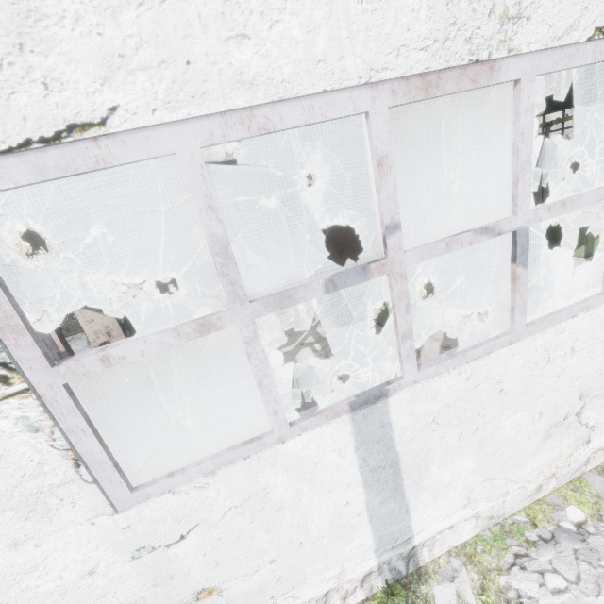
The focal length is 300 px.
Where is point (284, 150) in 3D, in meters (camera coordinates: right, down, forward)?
(-1.09, -9.47, 18.89)

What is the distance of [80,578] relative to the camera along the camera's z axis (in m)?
2.41

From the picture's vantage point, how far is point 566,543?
11.6 feet

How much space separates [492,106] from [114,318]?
28.3 metres

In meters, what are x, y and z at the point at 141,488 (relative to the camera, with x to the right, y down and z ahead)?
(-1.28, 1.48, 2.40)

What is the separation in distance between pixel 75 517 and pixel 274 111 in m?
3.20

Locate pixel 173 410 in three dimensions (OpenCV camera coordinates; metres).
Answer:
(-1.40, 1.18, 3.29)

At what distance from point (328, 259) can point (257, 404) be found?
14.5 feet

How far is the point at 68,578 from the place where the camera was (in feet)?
7.82

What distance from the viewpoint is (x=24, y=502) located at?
2.11m

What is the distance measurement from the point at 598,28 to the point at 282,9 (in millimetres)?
2545

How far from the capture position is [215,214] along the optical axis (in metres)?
1.97

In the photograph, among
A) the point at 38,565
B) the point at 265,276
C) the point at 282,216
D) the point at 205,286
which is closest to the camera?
the point at 38,565

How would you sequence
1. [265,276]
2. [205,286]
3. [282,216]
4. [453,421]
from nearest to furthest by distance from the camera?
[453,421], [282,216], [265,276], [205,286]

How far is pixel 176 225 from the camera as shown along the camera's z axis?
721 inches

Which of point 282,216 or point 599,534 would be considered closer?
point 599,534

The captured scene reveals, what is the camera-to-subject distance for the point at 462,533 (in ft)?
12.7

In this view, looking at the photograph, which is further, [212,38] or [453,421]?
[453,421]

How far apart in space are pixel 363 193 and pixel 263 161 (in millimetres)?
7243

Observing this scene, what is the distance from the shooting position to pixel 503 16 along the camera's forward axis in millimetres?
2107

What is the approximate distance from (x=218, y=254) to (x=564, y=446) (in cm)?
500

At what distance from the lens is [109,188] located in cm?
862

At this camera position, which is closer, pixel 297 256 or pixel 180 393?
pixel 180 393
